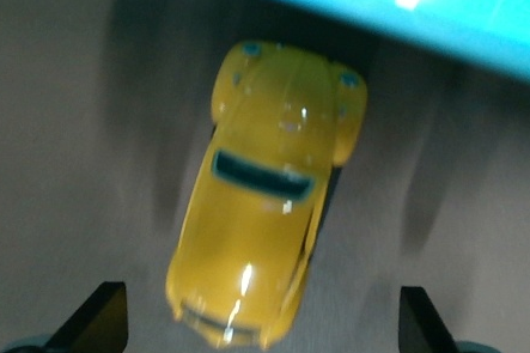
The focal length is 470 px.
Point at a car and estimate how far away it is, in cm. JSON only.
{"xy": [272, 227], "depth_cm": 13.9}
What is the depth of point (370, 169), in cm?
16.7
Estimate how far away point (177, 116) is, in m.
0.17
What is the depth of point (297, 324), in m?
0.18
